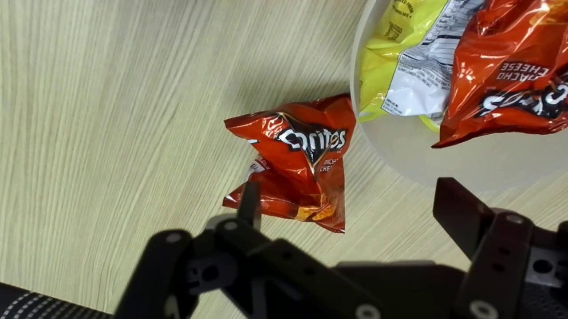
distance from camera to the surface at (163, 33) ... 291 mm
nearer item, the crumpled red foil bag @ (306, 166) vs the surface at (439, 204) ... The surface at (439, 204)
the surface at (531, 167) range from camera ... 284 mm
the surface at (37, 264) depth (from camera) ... 488 mm
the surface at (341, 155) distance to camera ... 308 mm
